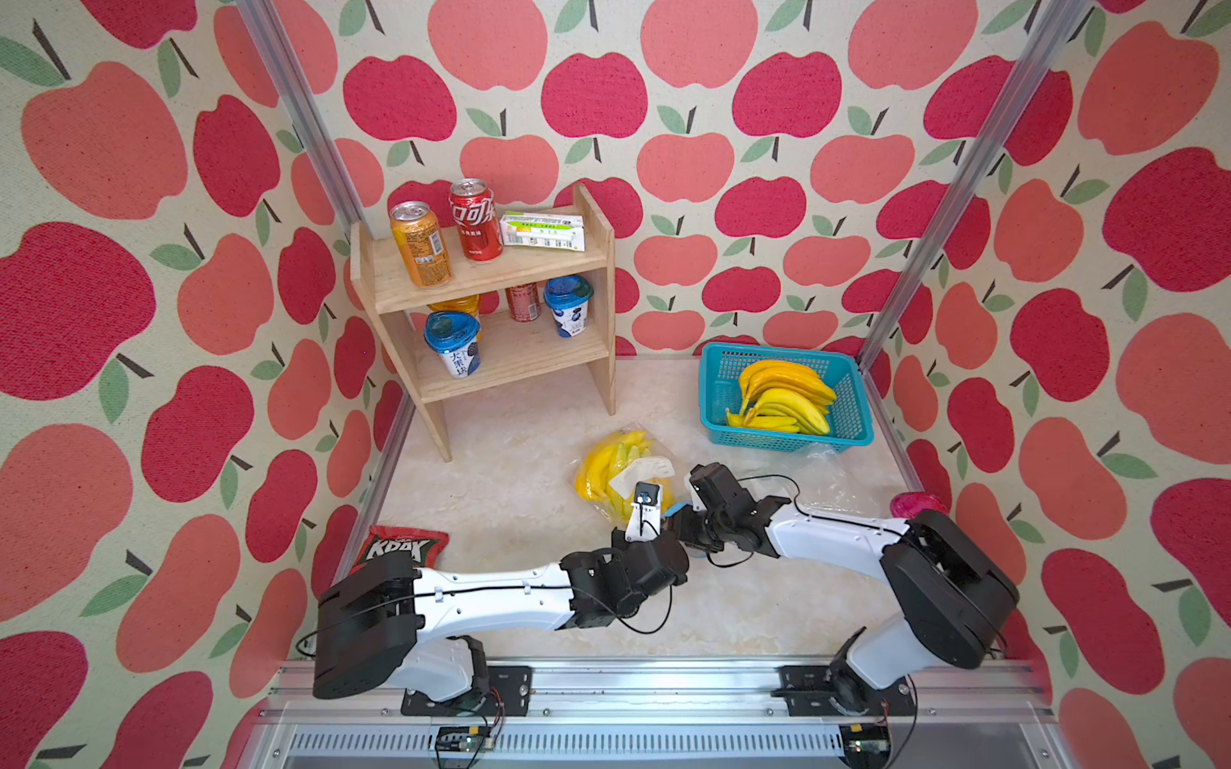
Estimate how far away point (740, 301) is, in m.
1.153
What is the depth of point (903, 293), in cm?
108.0
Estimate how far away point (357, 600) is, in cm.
44.8
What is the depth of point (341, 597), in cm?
46.1
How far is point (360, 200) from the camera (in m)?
0.943
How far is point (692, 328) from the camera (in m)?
1.207
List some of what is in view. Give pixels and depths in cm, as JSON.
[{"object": "yellow bananas in basket", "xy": [798, 417], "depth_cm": 103.7}, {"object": "wooden two-tier shelf", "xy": [520, 317], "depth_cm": 98.8}, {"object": "small red can", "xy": [524, 304], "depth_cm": 96.1}, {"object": "aluminium base rail", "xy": [574, 716], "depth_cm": 81.7}, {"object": "yellow container on shelf", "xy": [469, 304], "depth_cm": 89.2}, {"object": "red cola can", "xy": [472, 201], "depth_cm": 70.2}]
